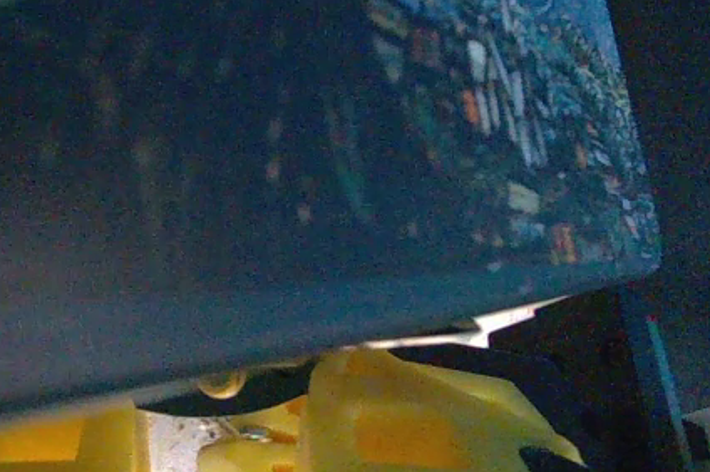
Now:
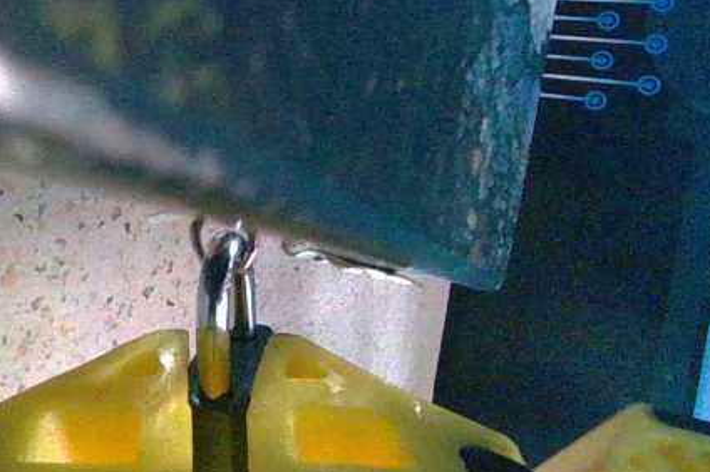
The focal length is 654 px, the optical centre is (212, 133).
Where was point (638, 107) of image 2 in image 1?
out of view
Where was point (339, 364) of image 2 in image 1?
moved
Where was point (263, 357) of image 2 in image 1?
on the gripper
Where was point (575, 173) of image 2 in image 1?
out of view
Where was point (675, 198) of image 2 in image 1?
out of view
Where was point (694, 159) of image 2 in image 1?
out of view
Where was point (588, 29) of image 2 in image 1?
out of view
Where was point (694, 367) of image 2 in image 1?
out of view
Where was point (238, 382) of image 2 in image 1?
on the gripper
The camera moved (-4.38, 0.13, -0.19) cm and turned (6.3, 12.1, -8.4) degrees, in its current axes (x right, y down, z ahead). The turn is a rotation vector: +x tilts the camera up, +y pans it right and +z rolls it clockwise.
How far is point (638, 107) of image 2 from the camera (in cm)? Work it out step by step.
Same point in image 1: out of view, so can't triangulate
Depth ~ 57.4 cm
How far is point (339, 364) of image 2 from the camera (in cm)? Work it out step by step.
Same point in image 1: it moved, so can't triangulate
Depth ~ 8.0 cm
